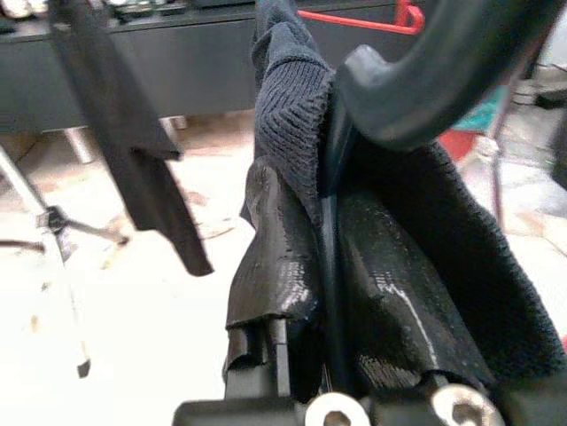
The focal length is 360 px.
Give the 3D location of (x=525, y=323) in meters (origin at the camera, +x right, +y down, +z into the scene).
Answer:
(0.055, 0.026, 0.080)

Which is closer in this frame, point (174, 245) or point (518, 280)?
point (518, 280)

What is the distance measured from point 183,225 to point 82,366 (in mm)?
492

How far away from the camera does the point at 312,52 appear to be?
4.13 inches

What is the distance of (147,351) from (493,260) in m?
0.939

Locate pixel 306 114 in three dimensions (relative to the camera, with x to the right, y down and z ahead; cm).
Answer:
(0.4, -1.8, 6.9)

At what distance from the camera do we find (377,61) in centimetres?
7.4

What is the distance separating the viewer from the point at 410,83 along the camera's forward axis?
60 millimetres

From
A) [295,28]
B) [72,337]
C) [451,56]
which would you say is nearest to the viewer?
[451,56]

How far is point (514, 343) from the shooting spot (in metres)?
0.082

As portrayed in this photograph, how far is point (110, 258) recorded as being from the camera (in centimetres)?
113.6

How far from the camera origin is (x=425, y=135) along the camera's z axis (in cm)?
6.5

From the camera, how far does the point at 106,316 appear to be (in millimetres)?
955

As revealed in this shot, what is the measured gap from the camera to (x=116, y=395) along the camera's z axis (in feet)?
2.584

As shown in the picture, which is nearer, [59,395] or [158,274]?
[59,395]

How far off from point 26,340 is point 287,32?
3.635ft

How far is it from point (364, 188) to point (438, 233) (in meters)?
0.021
